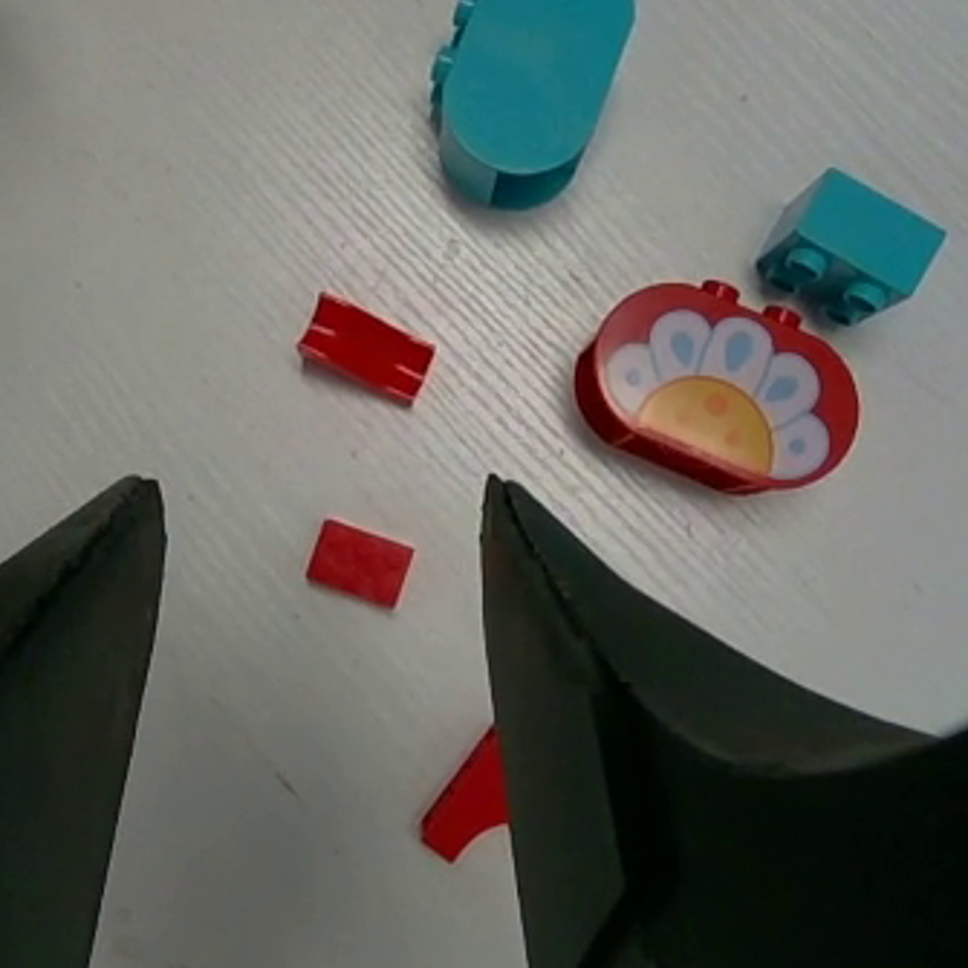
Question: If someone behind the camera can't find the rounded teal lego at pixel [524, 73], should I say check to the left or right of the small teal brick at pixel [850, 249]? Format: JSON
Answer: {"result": "left"}

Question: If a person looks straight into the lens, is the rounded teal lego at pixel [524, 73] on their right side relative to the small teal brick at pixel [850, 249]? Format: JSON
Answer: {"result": "yes"}

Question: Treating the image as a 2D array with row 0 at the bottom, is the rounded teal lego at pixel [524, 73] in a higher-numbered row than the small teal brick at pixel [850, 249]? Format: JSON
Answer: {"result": "yes"}

